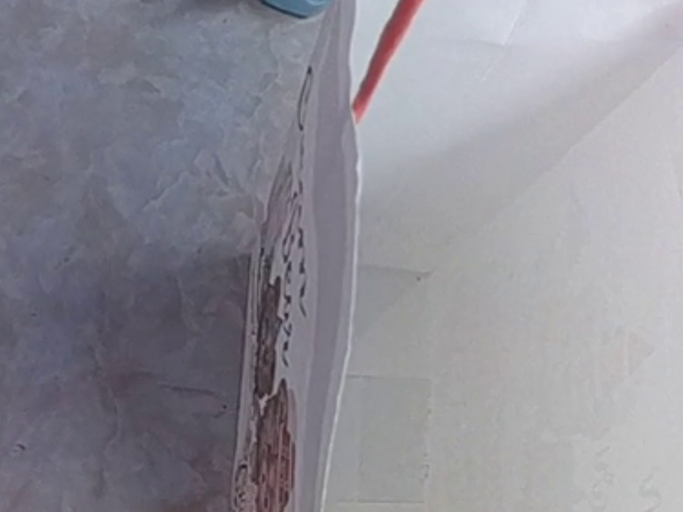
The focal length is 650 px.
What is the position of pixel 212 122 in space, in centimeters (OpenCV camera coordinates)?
(-8.1, -8.3, 39.2)

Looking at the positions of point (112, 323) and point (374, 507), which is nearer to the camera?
point (374, 507)

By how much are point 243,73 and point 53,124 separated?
0.127m

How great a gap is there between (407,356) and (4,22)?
1.116ft

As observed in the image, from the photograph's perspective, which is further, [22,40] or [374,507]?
[22,40]

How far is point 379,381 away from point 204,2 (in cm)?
28.3

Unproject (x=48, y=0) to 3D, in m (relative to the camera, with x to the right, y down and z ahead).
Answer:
(-0.202, -0.177, 0.390)

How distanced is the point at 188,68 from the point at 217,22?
0.144 ft

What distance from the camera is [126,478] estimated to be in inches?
12.41

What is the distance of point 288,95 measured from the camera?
1.346ft

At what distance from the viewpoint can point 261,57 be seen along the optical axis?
41.5cm

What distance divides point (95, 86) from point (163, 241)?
0.114 metres

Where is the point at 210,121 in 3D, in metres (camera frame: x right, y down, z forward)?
(-0.082, -0.084, 0.391)

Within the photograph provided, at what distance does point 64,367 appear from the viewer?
0.325 meters

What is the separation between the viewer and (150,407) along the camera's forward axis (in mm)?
331

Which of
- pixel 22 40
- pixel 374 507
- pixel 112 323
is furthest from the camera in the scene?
pixel 22 40

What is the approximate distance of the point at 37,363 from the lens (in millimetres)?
321

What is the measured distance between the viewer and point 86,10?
395 millimetres

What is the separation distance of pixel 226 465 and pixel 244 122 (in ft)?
0.680

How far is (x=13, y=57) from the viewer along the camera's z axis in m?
0.372

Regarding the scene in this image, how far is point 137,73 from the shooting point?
39.0 cm

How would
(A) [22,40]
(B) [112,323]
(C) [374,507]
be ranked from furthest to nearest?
(A) [22,40] > (B) [112,323] > (C) [374,507]

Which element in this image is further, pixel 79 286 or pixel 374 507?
pixel 79 286
